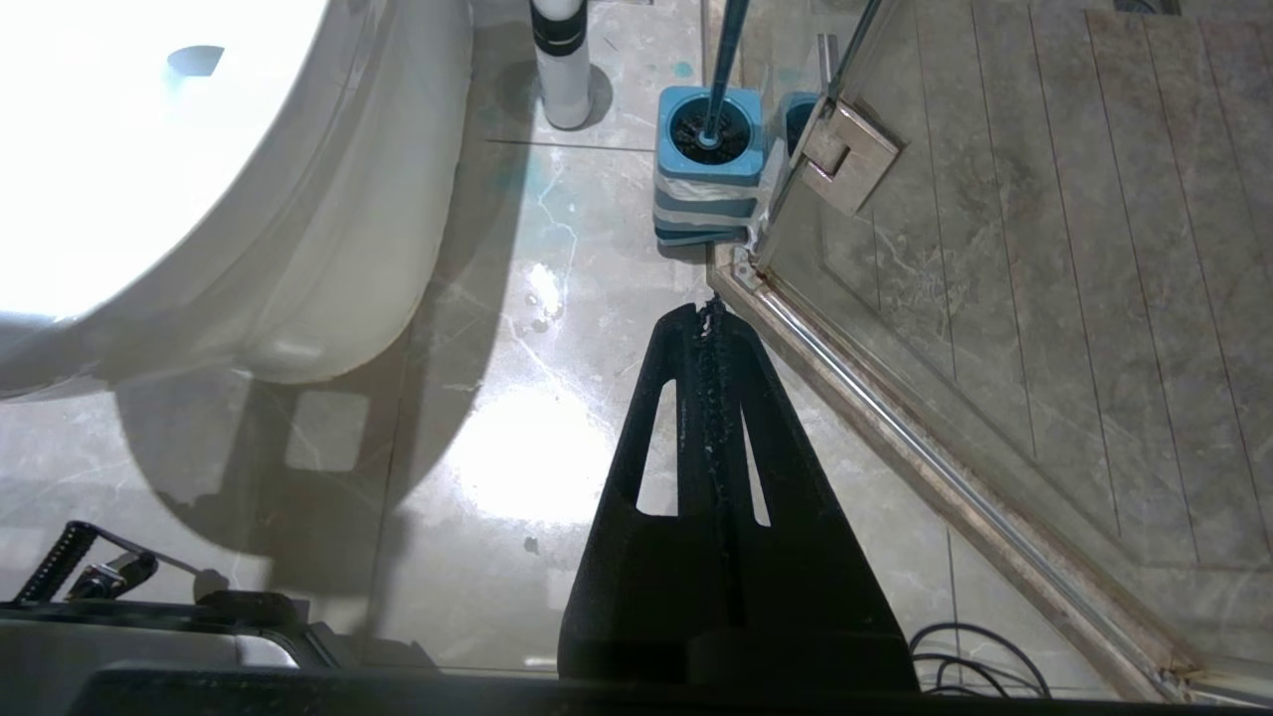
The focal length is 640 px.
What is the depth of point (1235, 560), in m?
0.458
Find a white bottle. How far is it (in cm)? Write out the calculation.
Location: (568, 61)
Edge pixels: (538, 65), (589, 62)
Apparent size = sqrt((589 - 538)^2 + (65 - 62)^2) = 51 px
Physical size ≈ 5.4 cm
Distance = focal length * physical size / apparent size = 640 * 5.4 / 51 = 67.8 cm
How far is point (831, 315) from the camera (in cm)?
59.8
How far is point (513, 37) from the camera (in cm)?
82.6
